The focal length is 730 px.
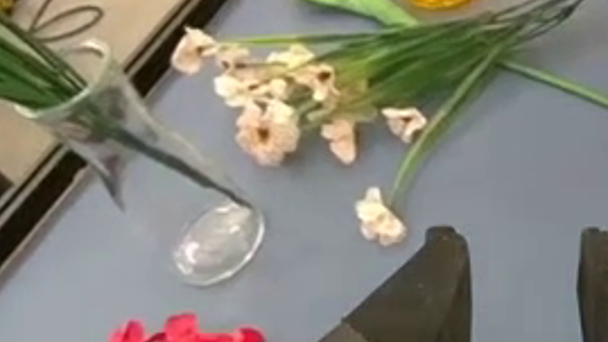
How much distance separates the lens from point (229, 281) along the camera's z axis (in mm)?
423

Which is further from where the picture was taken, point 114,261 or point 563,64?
point 114,261

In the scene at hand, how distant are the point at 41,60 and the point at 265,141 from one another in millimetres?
140

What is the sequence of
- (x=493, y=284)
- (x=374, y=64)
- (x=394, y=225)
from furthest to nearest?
1. (x=374, y=64)
2. (x=394, y=225)
3. (x=493, y=284)

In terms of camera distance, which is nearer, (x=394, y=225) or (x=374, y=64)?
(x=394, y=225)

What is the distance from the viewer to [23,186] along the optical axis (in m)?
0.524

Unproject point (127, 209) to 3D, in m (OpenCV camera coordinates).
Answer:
(-0.089, 0.019, 0.410)

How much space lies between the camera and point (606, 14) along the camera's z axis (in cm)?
42.6

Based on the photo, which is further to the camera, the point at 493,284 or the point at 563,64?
the point at 563,64

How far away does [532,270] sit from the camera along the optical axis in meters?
0.347

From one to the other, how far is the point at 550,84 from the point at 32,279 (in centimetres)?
33.3

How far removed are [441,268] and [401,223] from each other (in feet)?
1.016

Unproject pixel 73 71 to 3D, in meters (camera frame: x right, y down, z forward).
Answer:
(-0.098, -0.044, 0.346)

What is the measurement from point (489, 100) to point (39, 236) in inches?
11.69

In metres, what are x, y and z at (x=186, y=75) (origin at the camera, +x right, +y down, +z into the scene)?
(-0.081, -0.069, 0.555)

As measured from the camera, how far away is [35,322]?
1.522ft

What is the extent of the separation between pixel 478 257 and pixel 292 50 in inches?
7.34

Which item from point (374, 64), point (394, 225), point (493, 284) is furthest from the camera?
point (374, 64)

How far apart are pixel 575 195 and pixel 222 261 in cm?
19.8

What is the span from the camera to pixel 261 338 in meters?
0.379

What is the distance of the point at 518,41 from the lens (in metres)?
0.432

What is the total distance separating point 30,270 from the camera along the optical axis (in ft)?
1.617

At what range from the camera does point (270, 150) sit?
17.32 inches
